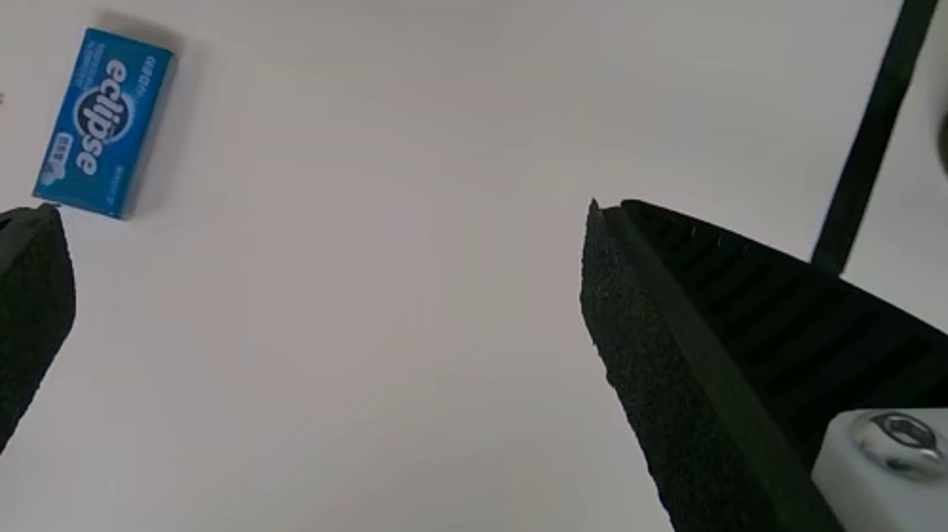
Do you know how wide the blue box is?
approximately 3.6 cm
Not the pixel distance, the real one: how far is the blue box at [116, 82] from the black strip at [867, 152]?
approximately 36.9 cm
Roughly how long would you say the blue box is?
approximately 7.6 cm
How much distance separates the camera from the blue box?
approximately 32.2 cm
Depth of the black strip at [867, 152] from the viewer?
approximately 37.9 cm
